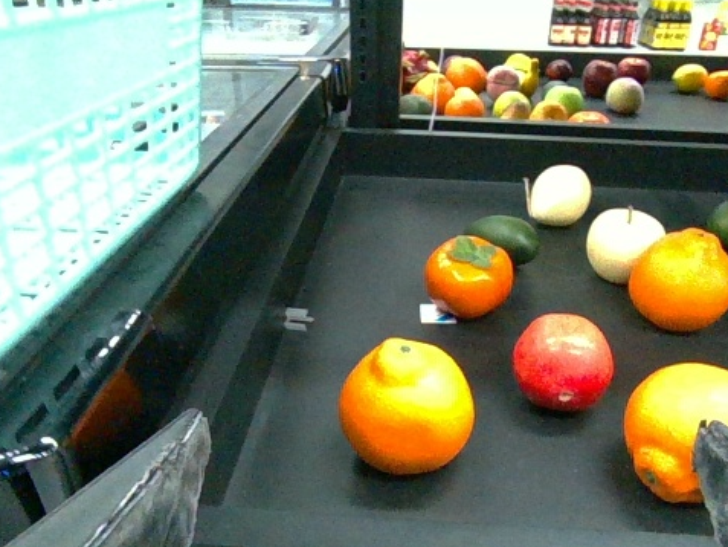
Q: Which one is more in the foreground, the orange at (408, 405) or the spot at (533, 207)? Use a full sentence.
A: In the depth comparison of the orange at (408, 405) and the spot at (533, 207), the closer one is the orange at (408, 405).
